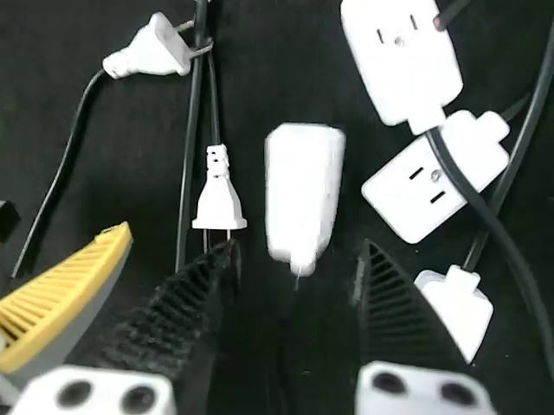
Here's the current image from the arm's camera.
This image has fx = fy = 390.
In the comparison between the point at (277, 187) and the point at (130, 287), the closer to the camera is the point at (277, 187).
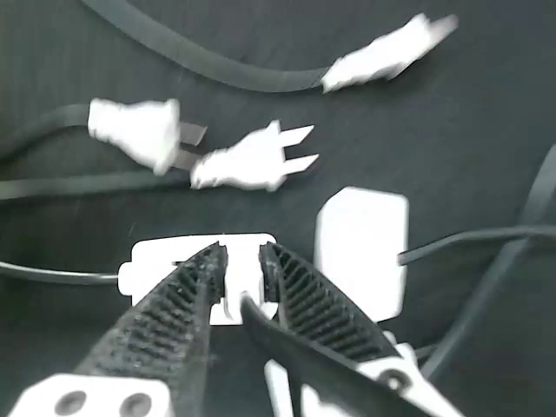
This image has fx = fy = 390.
In the comparison between the point at (143, 392) and the point at (130, 49), the closer to the camera is the point at (143, 392).
